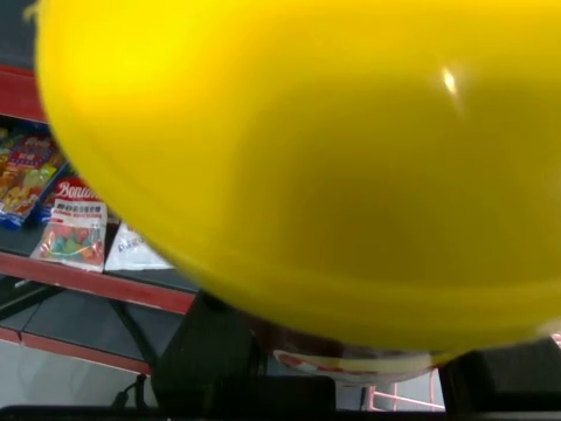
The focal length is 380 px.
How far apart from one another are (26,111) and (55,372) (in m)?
0.961

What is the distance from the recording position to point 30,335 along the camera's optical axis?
3.375 ft

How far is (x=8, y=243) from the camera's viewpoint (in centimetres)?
70.0

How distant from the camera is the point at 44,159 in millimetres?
771

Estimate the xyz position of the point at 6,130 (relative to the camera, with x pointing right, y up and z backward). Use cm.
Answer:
(-56.8, 16.7, -84.1)

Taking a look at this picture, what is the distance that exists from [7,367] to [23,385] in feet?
0.231

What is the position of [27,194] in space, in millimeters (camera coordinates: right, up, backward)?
(-456, 28, -728)

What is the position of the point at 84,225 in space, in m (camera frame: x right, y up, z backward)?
(-0.338, -0.026, -0.691)

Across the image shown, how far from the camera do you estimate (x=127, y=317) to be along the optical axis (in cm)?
103.6

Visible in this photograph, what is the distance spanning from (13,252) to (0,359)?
579 millimetres

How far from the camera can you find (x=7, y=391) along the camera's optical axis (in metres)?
1.040

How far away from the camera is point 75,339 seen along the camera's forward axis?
101.5cm

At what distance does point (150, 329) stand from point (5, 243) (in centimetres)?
43.1

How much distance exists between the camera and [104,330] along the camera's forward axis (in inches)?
40.20

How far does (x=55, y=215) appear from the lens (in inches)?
27.61

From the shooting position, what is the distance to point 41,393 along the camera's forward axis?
1.032 m
